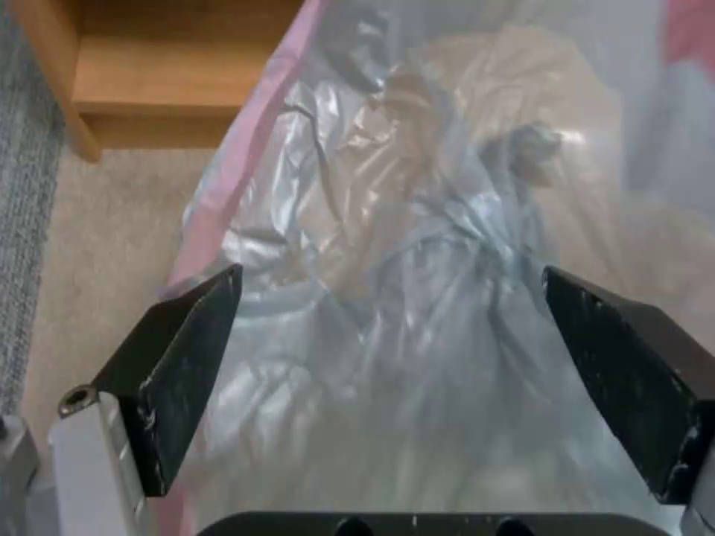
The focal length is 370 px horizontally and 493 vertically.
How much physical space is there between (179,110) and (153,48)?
70mm

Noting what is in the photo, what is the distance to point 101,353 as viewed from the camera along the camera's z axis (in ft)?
1.152

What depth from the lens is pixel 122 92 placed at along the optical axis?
1.245 ft

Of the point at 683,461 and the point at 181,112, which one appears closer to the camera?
the point at 683,461

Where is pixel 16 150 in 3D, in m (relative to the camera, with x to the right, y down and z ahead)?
(-0.379, -0.096, 0.403)

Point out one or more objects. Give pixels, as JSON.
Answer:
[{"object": "garbage bag", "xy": [418, 246]}]

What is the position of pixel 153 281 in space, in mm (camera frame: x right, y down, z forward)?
(-217, 13, 386)

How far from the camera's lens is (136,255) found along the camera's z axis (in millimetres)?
392

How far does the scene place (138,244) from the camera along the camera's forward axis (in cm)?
39.6

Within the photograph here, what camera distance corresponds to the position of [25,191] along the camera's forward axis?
39.1 cm

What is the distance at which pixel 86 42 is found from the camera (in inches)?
15.34

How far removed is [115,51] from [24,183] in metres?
0.145

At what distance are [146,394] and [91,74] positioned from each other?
419mm

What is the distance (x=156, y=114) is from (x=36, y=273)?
6.66 inches

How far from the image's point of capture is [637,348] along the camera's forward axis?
0.082m

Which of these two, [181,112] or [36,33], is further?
[181,112]

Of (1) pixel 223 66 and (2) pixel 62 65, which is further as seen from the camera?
(1) pixel 223 66

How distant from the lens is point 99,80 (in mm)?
378
